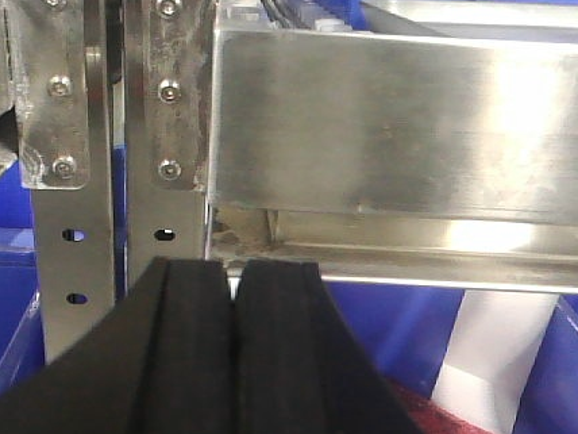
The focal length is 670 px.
**Is the surface at (308, 329) or is the surface at (307, 231) the farther one from the camera?
A: the surface at (308, 329)
B: the surface at (307, 231)**
B

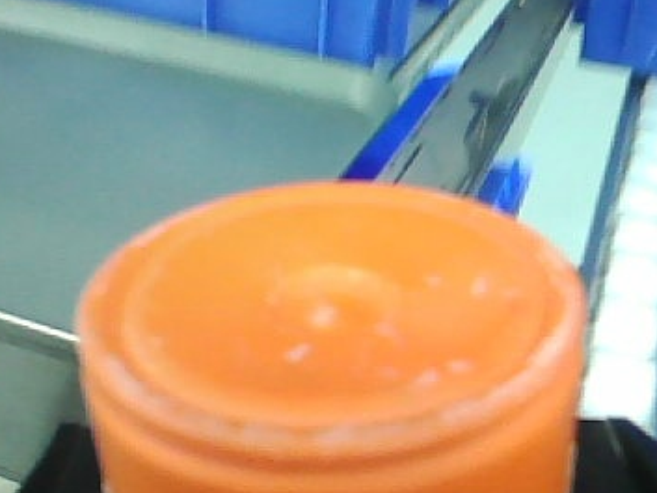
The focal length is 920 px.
**Is the surface at (375, 26) or is the surface at (339, 358) the farther one from the camera?
A: the surface at (375, 26)
B: the surface at (339, 358)**
A

